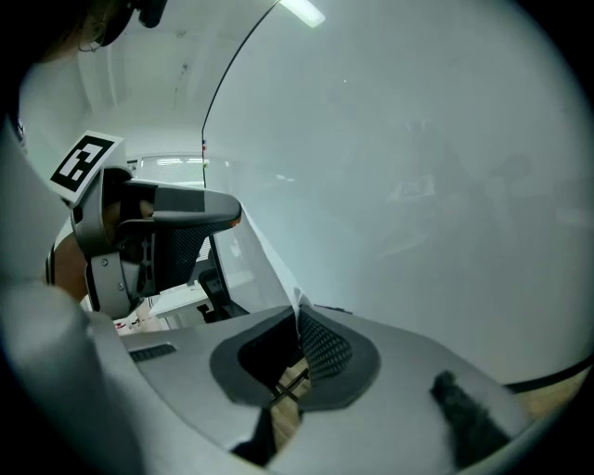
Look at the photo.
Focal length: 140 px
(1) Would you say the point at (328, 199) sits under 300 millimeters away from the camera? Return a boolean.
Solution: True
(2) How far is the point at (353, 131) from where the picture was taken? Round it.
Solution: Around 11 centimeters
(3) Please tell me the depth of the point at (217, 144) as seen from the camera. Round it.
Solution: Around 38 centimeters
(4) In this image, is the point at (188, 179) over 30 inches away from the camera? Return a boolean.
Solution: True
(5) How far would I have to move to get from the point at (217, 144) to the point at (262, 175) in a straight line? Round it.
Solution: Around 34 centimeters
